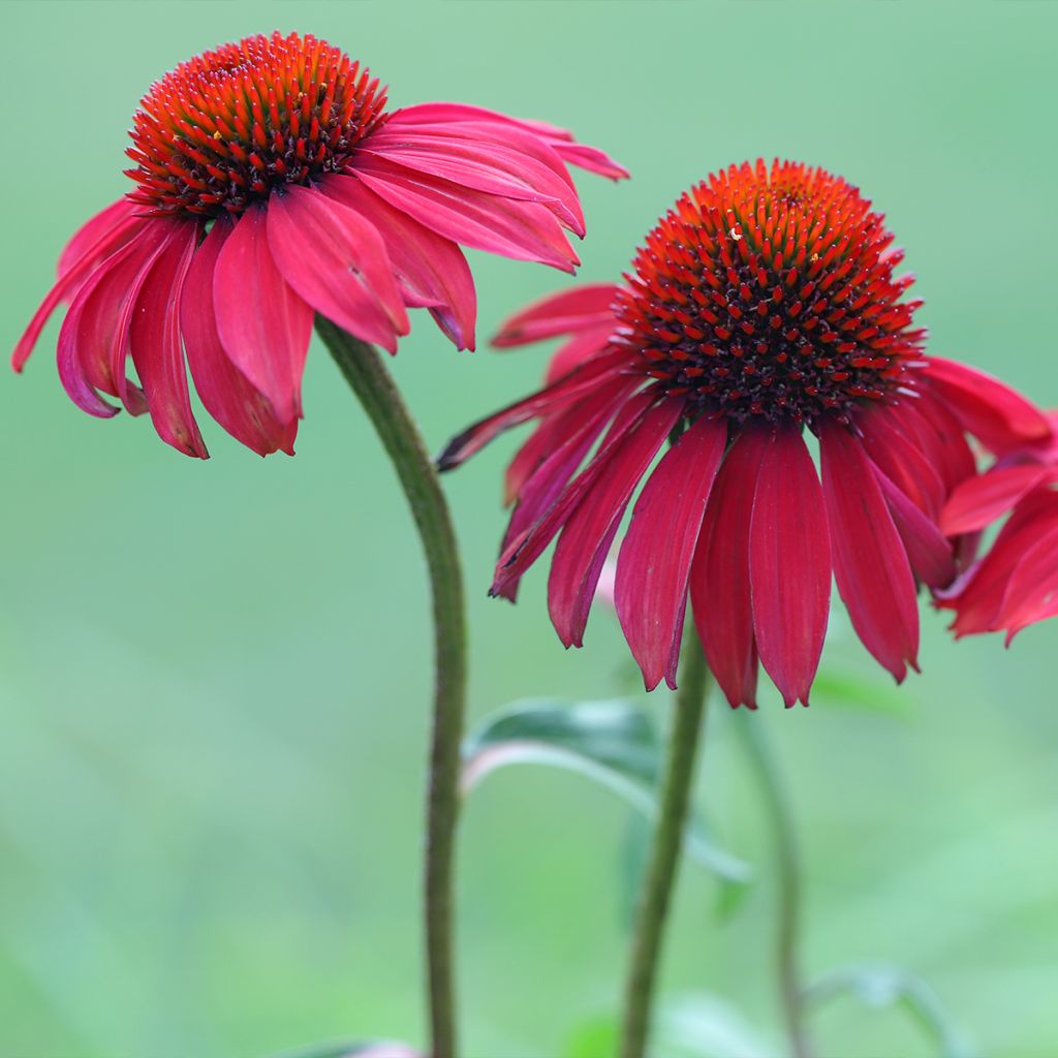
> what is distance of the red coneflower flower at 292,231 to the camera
Approx. 21.9 cm
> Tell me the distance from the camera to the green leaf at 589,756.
Approx. 28.4 cm
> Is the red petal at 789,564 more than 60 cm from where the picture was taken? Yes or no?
No
